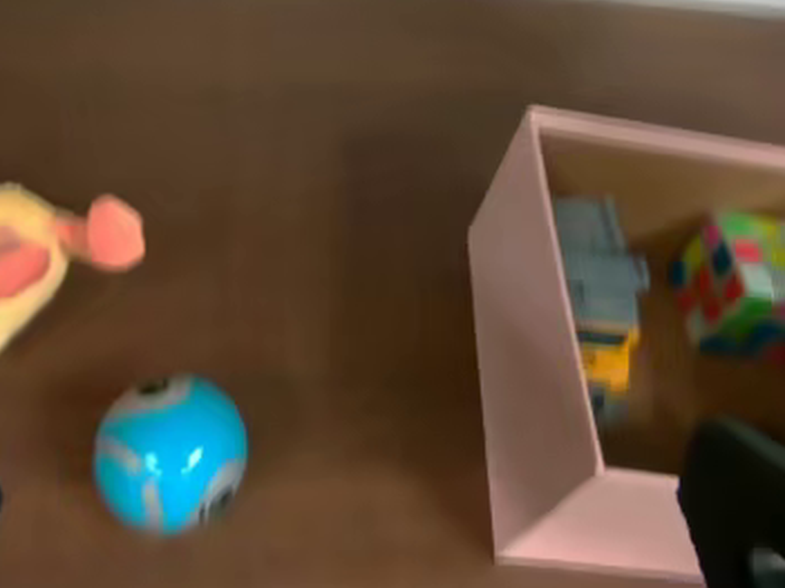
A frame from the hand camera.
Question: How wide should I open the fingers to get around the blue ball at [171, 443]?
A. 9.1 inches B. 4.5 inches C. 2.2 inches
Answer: C.

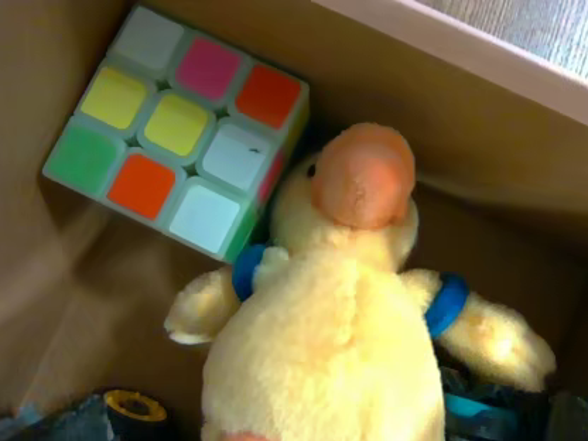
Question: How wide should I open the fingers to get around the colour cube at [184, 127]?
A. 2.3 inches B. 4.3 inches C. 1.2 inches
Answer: A.

